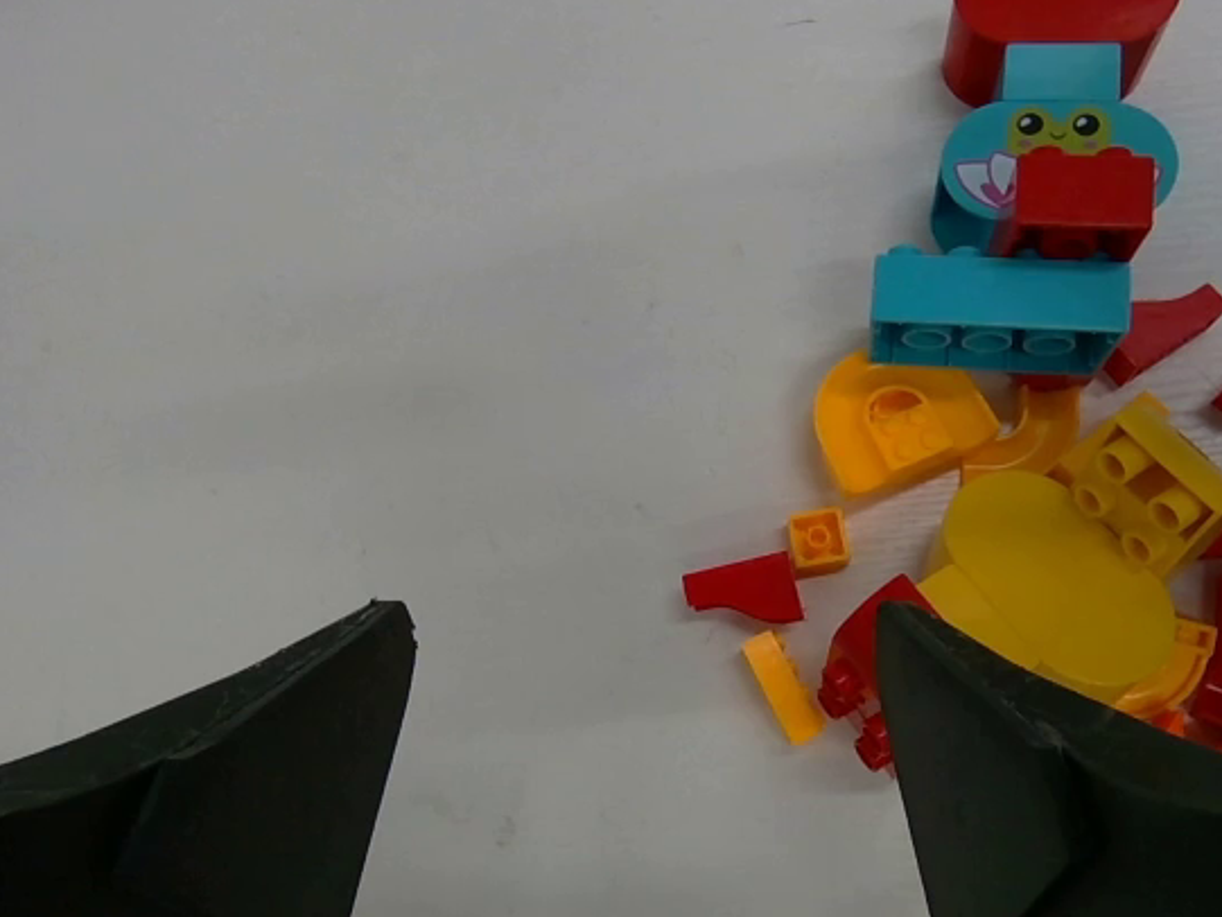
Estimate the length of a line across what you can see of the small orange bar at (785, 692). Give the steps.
Real size ≈ 3.2 cm
Opposite edges: (755, 637), (812, 740)
Apparent size = √((812 - 755)² + (740 - 637)²) = 118 px
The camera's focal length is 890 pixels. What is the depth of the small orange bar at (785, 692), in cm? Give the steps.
Depth = focal length · real size / apparent size = 890 · 3.2 / 118 = 24.1 cm
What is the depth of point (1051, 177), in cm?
21.1
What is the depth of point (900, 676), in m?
0.131
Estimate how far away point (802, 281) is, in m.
0.283
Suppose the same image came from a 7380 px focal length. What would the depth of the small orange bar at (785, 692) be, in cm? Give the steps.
Depth = focal length · real size / apparent size = 7380 · 3.2 / 118 = 200.1 cm
